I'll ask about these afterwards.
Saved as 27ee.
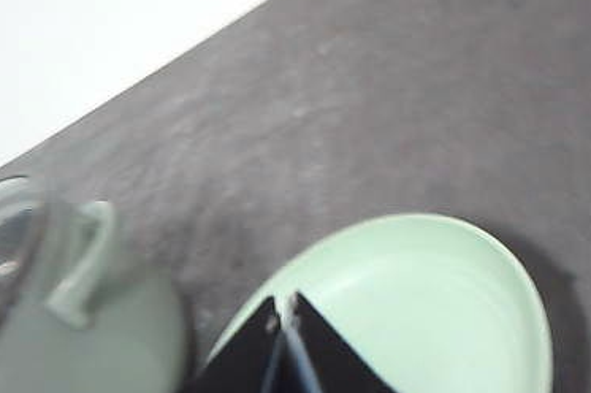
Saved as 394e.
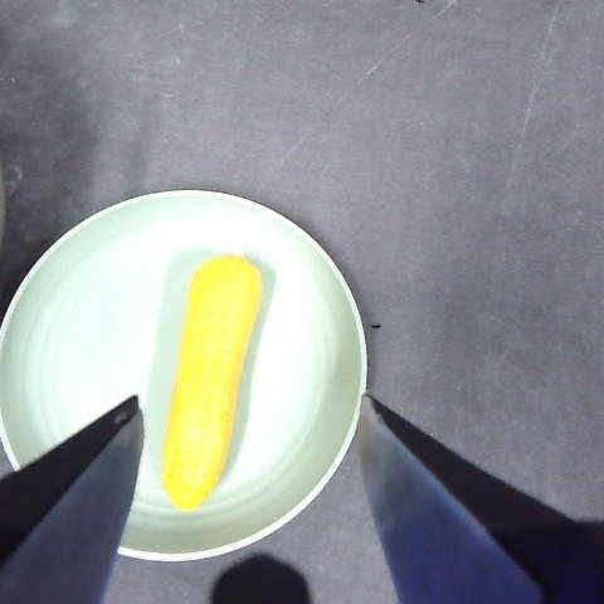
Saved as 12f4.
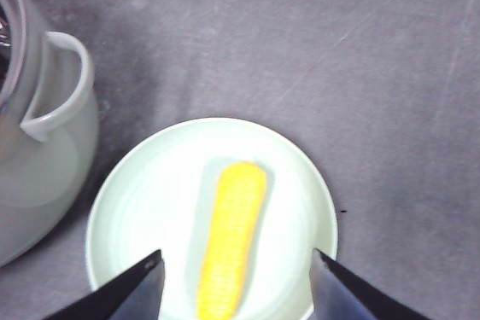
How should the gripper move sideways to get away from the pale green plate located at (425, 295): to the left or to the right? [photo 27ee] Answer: left
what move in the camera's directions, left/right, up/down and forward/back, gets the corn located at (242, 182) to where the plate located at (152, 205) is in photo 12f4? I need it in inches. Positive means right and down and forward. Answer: (-3.1, +0.8, +1.3)
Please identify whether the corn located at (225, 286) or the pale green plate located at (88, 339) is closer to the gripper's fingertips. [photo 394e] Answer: corn
